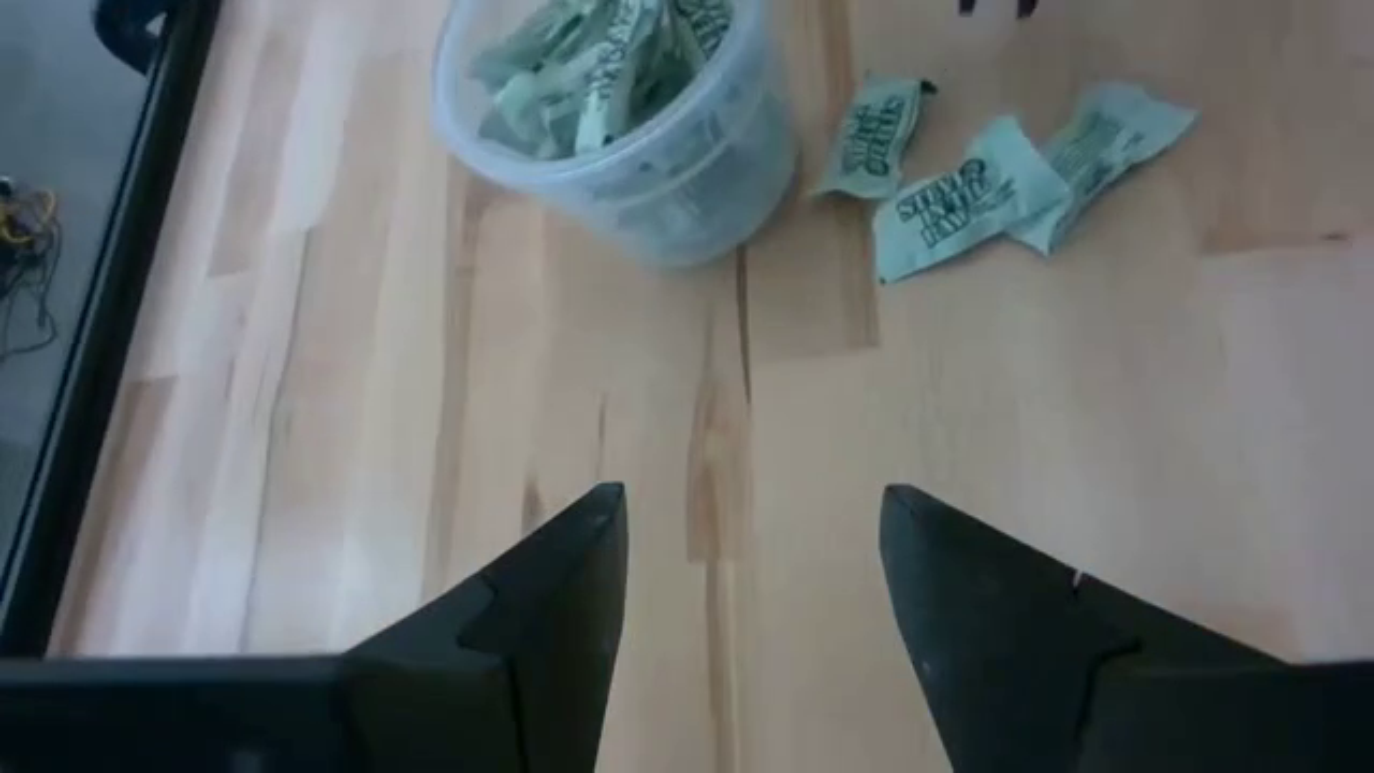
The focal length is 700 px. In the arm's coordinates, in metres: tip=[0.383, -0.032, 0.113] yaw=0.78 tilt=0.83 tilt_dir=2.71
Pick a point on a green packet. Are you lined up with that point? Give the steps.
Green packet: at (952, 211)
Going straight down, the gripper lands at: (858, 601)
Gap right in the picture: about 0.042 m
Gap up in the picture: about 0.111 m
Picture right, in the arm's axes = (cos(yaw), sin(yaw)) = (cos(0.78), sin(0.78)) = (0.711, 0.703)
Picture up, in the arm's axes = (-sin(yaw), cos(yaw)) = (-0.703, 0.711)
Move = gap right * picture right + gap up * picture up = 0.042 * (0.711, 0.703) + 0.111 * (-0.703, 0.711) = (-0.048, 0.108) m
Target = tip + move = (0.383, -0.032) + (-0.048, 0.108) = (0.335, 0.076) m
Length of the move = sqrt((-0.048)^2 + 0.108^2) = 0.118 m
Lined up (within 0.02 m)? 0.118 >= 0.02, so no
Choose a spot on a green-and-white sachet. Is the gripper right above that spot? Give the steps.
Green-and-white sachet: at (885, 108)
Going straight down, the gripper lands at: (858, 601)
Gap right in the picture: about 0.027 m
Gap up in the picture: about 0.159 m
Picture right, in the arm's axes = (cos(yaw), sin(yaw)) = (cos(0.78), sin(0.78)) = (0.711, 0.703)
Picture up, in the arm's axes = (-sin(yaw), cos(yaw)) = (-0.703, 0.711)
Move = gap right * picture right + gap up * picture up = 0.027 * (0.711, 0.703) + 0.159 * (-0.703, 0.711) = (-0.093, 0.132) m
Target = tip + move = (0.383, -0.032) + (-0.093, 0.132) = (0.290, 0.100) m
Length of the move = sqrt((-0.093)^2 + 0.132^2) = 0.161 m
Lined up (within 0.02 m)? 0.161 >= 0.02, so no
